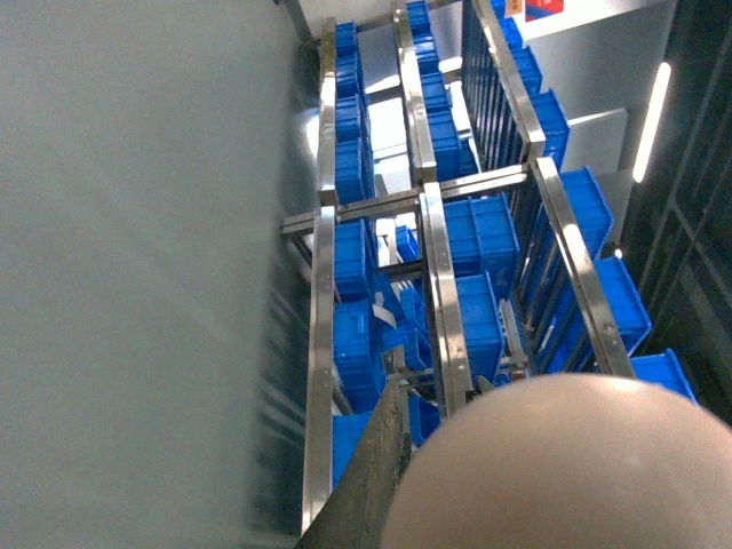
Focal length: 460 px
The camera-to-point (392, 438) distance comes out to 92 millimetres.
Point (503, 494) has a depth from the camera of 66 millimetres.
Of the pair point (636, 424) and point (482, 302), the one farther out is point (482, 302).
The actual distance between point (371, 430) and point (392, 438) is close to 6 millimetres.
